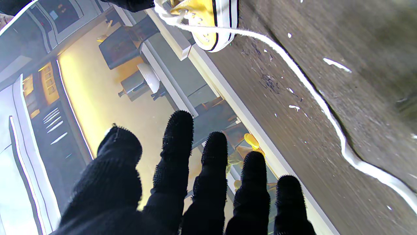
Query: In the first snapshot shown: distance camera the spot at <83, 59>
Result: 29.0 inches
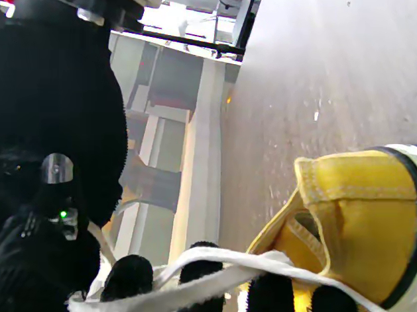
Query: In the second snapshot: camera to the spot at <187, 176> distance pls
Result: 29.8 inches
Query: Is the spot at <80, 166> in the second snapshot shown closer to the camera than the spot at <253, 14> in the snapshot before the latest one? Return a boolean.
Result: True
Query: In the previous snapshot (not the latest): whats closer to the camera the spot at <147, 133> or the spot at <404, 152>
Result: The spot at <404, 152>
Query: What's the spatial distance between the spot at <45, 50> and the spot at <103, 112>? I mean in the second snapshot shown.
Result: 1.1 inches
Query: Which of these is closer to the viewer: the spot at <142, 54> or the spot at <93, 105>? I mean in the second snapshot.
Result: The spot at <93, 105>
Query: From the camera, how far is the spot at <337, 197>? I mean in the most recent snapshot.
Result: 4.7 inches
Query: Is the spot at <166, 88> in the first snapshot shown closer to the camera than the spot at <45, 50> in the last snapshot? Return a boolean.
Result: False
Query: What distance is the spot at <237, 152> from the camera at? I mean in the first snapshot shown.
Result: 21.1 inches
